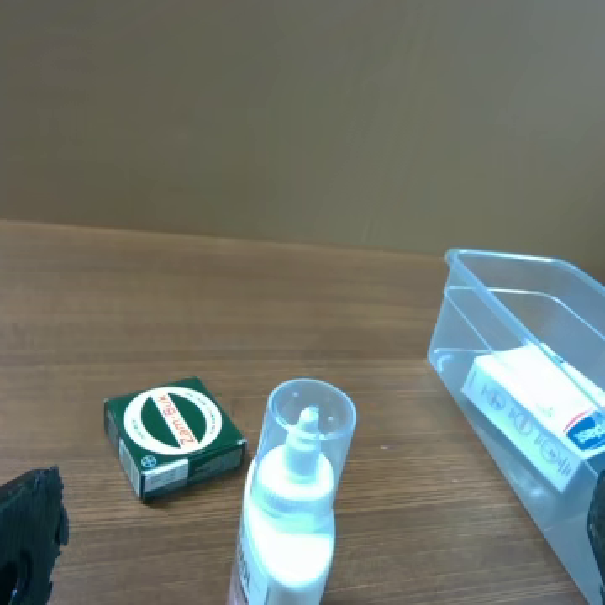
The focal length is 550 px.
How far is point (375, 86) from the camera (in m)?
0.570
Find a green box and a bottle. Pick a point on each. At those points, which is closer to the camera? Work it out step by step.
Green box: pixel (173, 436), depth ≈ 31.2 cm
Bottle: pixel (286, 540), depth ≈ 17.9 cm
Depths: 17.9 < 31.2
Closer to the camera: bottle
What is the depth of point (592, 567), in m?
0.294
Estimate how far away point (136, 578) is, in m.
0.259
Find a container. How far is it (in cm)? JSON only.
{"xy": [555, 318], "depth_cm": 49.4}
